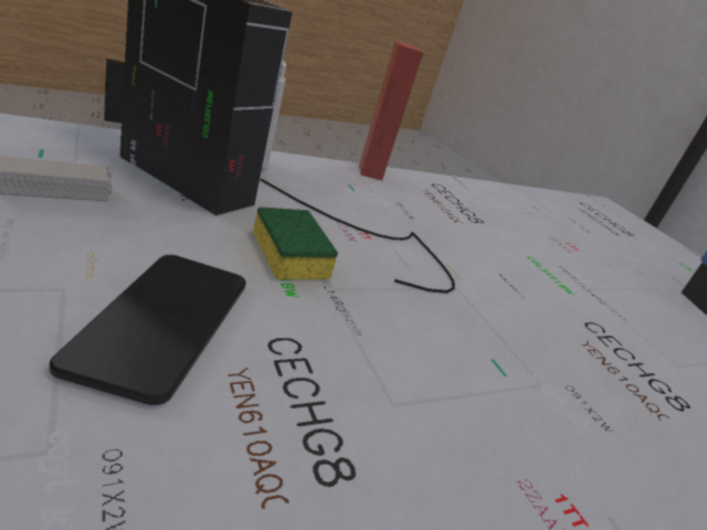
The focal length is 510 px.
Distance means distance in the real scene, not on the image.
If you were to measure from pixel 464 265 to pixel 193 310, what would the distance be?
33.4 cm

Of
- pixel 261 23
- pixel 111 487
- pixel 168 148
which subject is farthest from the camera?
pixel 168 148

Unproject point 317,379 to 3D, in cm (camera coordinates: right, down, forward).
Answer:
(-2.6, 8.4, 37.6)

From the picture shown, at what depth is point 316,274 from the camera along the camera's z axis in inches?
19.14

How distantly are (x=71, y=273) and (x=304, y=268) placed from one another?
0.608ft

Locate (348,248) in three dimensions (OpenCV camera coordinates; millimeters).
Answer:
(-5, -18, 563)

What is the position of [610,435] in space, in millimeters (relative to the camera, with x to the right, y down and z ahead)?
(212, 141, 407)

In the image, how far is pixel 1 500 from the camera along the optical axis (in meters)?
0.252

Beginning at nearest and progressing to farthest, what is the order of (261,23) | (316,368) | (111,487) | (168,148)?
1. (111,487)
2. (316,368)
3. (261,23)
4. (168,148)

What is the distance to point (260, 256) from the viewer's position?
500 mm

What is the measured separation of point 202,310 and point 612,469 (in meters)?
0.334

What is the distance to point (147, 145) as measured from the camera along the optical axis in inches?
22.45

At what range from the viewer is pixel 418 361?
42.5 centimetres

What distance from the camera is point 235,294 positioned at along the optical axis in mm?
425

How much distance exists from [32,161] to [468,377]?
443 millimetres

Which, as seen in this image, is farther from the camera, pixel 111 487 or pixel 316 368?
pixel 316 368

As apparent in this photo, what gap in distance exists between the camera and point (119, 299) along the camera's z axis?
15.04 inches

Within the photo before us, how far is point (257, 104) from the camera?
20.16 inches

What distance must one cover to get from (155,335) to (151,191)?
0.798ft

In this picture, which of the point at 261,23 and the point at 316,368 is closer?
the point at 316,368

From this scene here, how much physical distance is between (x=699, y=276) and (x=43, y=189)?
815 mm

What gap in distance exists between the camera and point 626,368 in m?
0.505

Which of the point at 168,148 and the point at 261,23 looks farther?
the point at 168,148
